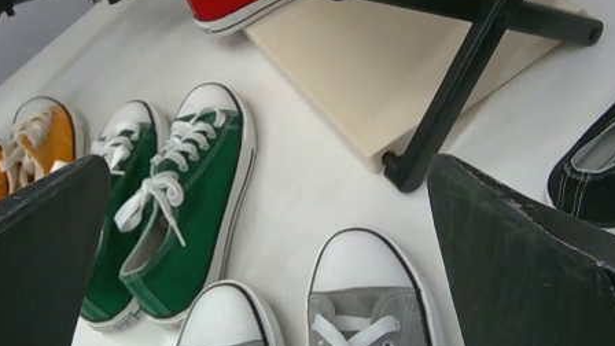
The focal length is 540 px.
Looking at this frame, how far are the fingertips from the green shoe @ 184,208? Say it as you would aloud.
three hundred eighteen millimetres
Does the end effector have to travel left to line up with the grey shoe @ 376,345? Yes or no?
no
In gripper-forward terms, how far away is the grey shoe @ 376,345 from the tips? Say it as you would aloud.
ten millimetres
